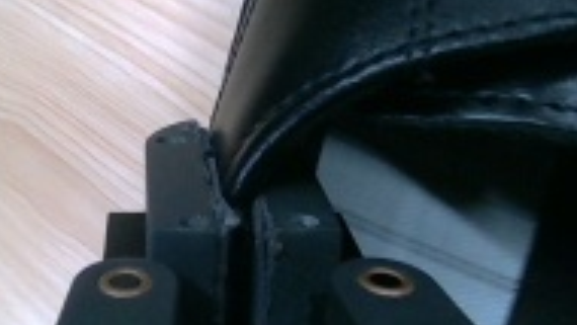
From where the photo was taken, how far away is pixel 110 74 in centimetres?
23.2

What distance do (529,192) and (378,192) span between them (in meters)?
0.039

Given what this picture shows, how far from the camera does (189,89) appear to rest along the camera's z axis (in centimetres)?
22.2

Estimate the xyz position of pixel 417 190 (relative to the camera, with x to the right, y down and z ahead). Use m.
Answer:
(0.035, 0.008, 0.197)

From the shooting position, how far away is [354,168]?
20.2 centimetres

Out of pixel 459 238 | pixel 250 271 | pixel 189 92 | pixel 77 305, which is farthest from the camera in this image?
pixel 189 92

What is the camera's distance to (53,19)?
9.55 inches

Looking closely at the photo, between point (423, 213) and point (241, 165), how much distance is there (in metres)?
0.114

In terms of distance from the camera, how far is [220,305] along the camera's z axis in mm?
85

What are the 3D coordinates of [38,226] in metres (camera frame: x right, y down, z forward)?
(-0.095, 0.024, 0.238)

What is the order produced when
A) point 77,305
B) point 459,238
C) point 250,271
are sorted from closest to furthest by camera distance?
point 77,305 → point 250,271 → point 459,238

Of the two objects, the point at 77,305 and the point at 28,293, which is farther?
the point at 28,293

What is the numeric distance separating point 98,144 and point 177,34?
0.049 m

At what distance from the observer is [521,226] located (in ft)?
0.618

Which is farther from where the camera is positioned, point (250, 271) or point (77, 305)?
point (250, 271)

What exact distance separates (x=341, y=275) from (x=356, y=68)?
25 millimetres

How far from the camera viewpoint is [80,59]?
9.34 inches

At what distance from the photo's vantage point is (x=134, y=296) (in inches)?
2.79

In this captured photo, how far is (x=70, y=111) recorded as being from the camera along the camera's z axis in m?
0.237

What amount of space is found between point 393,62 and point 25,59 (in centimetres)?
20.3

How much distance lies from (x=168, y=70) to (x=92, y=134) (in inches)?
1.49

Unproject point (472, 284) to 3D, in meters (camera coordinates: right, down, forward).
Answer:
(0.048, 0.033, 0.191)
